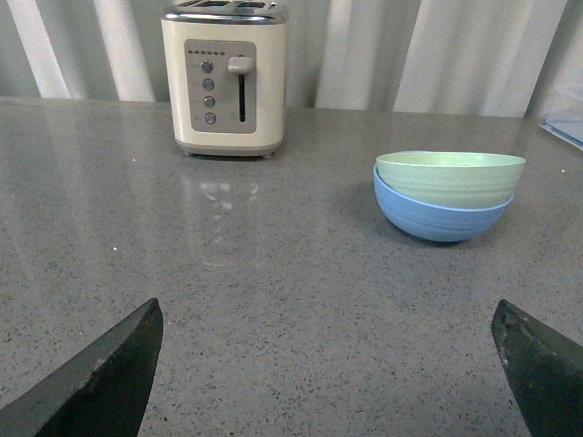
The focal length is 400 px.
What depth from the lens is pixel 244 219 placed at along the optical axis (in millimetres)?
420

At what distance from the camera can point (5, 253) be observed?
1.155 feet

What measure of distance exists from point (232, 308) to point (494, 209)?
245mm

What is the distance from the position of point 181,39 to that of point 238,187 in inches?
7.15

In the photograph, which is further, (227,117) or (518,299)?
(227,117)

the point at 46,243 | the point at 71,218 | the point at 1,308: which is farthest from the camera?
the point at 71,218

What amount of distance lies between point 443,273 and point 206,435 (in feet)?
0.792

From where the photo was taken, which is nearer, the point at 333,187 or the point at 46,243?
the point at 46,243

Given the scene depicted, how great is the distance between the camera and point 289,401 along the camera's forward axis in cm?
23.9

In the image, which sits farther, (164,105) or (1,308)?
(164,105)

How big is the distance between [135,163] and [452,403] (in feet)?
1.525

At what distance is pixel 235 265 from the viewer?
352mm

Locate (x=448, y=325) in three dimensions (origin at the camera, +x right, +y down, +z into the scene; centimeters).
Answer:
(12.0, 8.2, 30.1)

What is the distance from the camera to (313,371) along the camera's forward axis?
0.259 meters

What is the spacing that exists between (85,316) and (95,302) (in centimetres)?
1.5

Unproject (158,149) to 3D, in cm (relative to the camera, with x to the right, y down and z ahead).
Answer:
(-19.4, -10.0, 57.7)

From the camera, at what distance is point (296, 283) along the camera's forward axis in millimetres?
334

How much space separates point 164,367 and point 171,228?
17.2cm

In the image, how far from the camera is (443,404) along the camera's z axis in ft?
0.794

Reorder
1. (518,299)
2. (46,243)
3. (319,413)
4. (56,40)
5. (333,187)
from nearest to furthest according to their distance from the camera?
(319,413) < (518,299) < (46,243) < (333,187) < (56,40)

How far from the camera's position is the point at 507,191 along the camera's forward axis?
35.6 centimetres

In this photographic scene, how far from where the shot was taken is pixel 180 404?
233 mm

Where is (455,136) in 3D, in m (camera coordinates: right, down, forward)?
(0.283, -0.142, 0.691)
